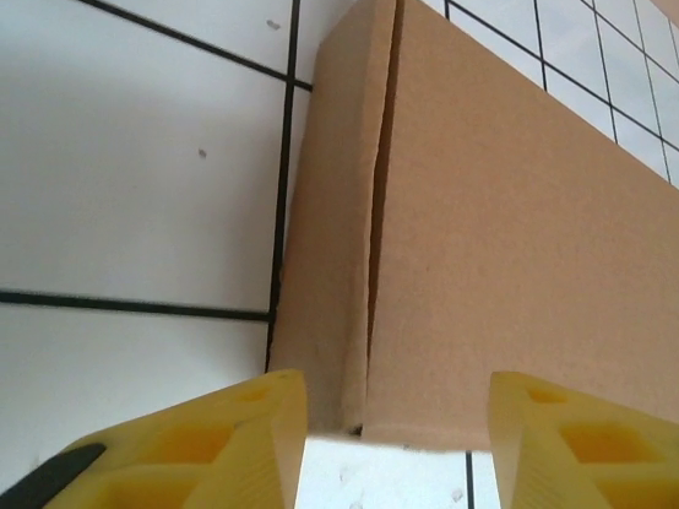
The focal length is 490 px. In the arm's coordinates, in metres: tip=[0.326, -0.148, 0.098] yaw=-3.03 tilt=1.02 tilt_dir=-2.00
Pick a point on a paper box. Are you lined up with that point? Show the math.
Paper box: at (503, 253)
Where the gripper would land if lowered straight down: (220, 395)
Error right in the image: about 0.085 m
Error up in the image: about 0.052 m
Image right, in the arm's axes = (cos(yaw), sin(yaw)) = (cos(-3.03), sin(-3.03)) = (-0.994, -0.111)
Image up, in the arm's axes = (-sin(yaw), cos(yaw)) = (0.111, -0.994)
Move = error right * image right + error up * image up = 0.085 * (-0.994, -0.111) + 0.052 * (0.111, -0.994) = (-0.079, -0.061) m
Goal = tip + move = (0.326, -0.148) + (-0.079, -0.061) = (0.247, -0.209) m
Distance to move = sqrt((-0.079)^2 + (-0.061)^2) = 0.100 m
Lined up (within 0.02 m)? 0.100 >= 0.02, so no
